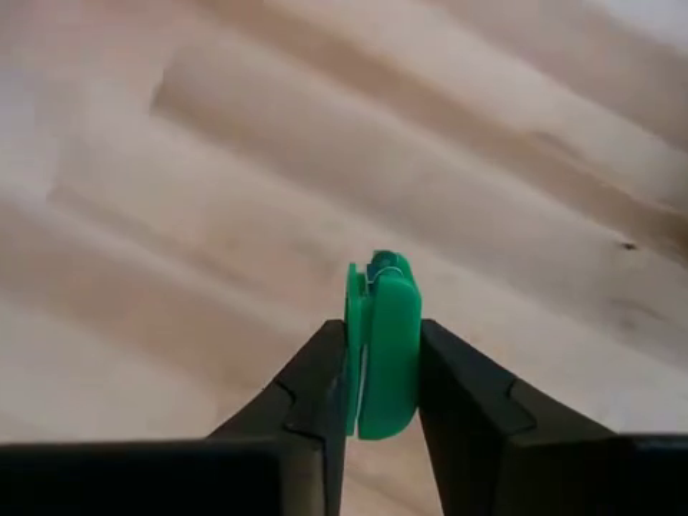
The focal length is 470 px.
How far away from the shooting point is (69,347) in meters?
0.18

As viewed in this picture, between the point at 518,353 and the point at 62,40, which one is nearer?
the point at 62,40

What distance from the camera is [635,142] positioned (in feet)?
0.63

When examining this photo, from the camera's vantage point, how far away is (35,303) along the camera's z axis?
180mm

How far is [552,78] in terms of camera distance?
185mm

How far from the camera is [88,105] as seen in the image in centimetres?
17.3

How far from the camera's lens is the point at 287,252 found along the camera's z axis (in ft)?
0.61

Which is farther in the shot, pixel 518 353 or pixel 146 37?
pixel 518 353

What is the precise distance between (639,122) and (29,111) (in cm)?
24.0

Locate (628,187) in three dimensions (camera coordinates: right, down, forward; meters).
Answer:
(0.118, -0.029, 0.193)

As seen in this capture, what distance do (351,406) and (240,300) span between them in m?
0.10

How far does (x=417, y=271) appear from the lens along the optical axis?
0.19 m

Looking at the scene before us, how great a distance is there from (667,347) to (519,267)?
0.254 feet

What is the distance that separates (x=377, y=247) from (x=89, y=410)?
0.14m

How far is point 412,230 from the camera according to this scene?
0.619ft

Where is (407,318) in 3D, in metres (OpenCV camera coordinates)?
(0.012, 0.012, 0.091)
